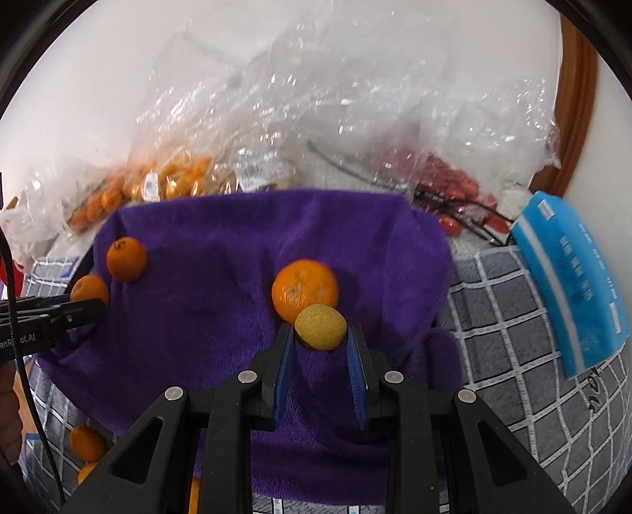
Estimate how far from the lens the spot at column 141, row 138 is. (in cm) Roughly is fine. -> 23
Is the yellow fruit seen at column 321, row 326 or the spot at column 469, row 193 the nearer one? -> yellow fruit seen at column 321, row 326
Depth of the spot at column 508, row 140 from the viewer, in cm? Roughly is fine. -> 20
